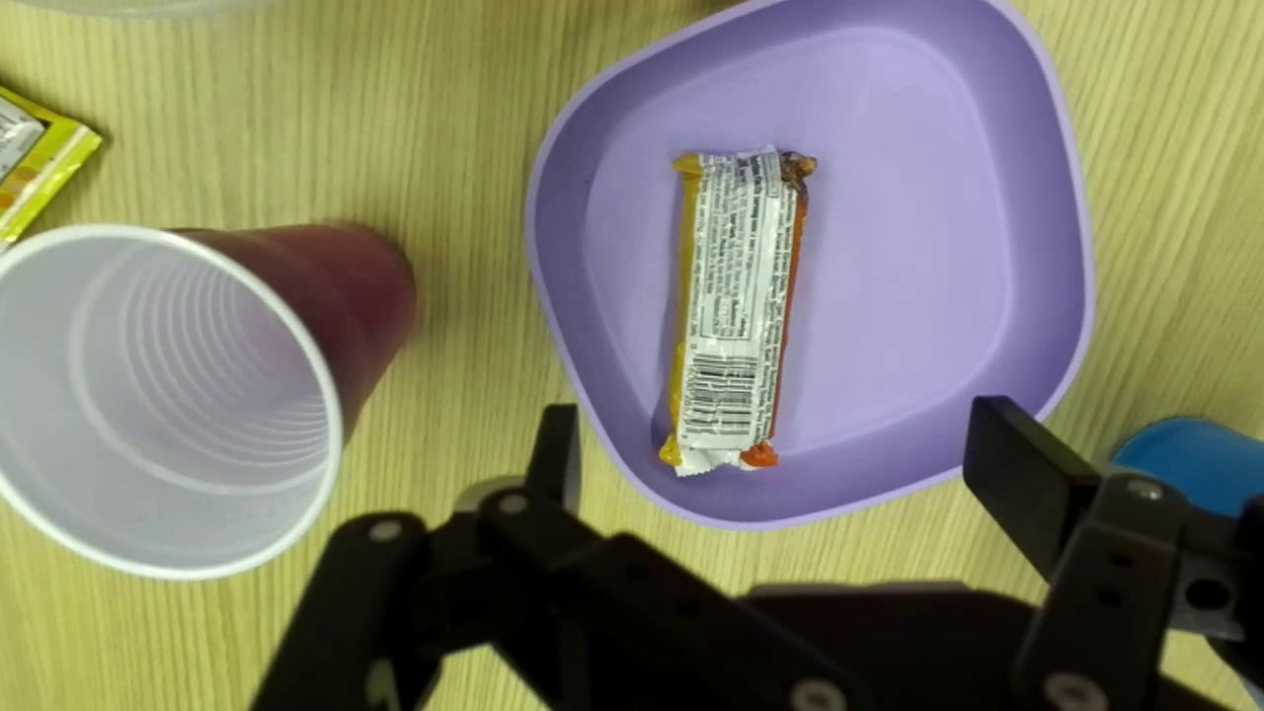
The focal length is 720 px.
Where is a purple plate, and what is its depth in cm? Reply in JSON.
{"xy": [899, 227], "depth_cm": 27.3}
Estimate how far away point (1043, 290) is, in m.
0.268
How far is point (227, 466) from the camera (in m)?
0.223
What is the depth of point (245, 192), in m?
0.273
